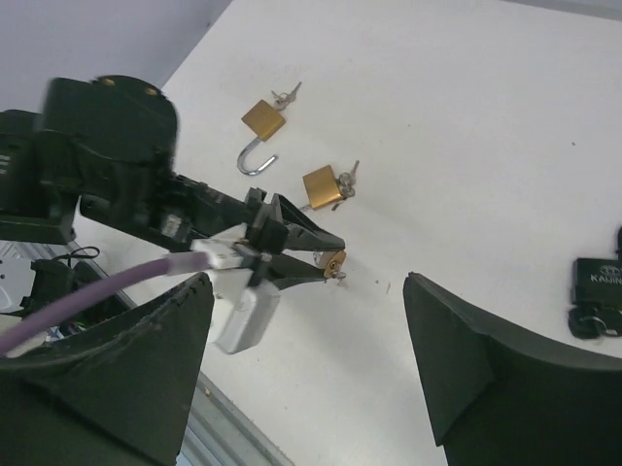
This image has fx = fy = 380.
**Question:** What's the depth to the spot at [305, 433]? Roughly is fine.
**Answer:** 444 millimetres

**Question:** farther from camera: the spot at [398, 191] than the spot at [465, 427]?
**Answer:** yes

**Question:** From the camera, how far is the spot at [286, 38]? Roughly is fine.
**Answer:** 697 millimetres

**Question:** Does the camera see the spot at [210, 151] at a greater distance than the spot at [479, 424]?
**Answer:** yes

